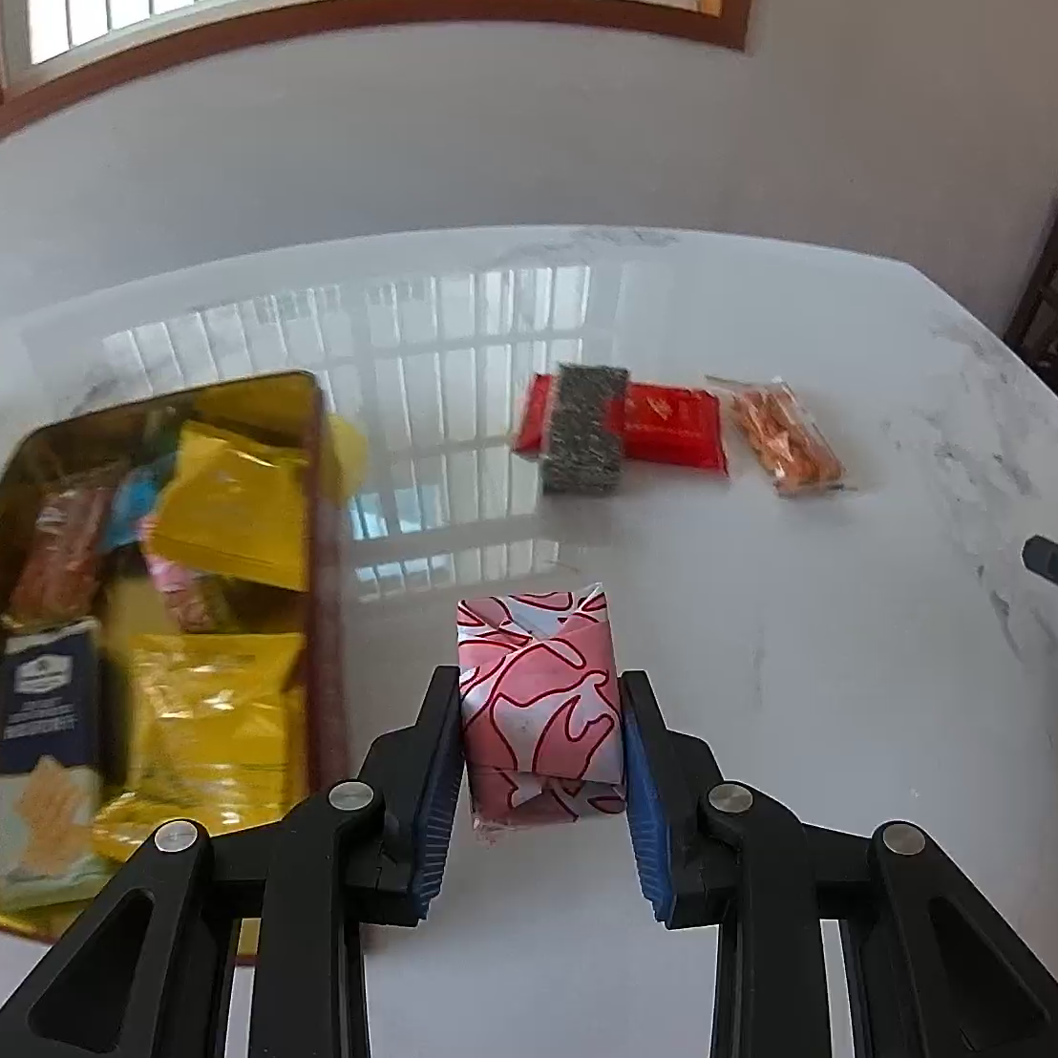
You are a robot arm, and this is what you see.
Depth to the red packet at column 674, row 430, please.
Its depth is about 28.8 cm.

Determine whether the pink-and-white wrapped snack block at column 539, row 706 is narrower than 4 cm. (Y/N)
Y.

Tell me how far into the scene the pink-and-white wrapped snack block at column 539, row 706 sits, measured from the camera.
I'd say 10.5 cm.

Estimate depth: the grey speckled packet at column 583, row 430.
The grey speckled packet at column 583, row 430 sits about 25.6 cm away.

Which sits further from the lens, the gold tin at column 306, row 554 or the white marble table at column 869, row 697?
The white marble table, by depth.

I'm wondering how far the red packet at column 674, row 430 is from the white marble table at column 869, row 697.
Straight line: 15.9 cm.

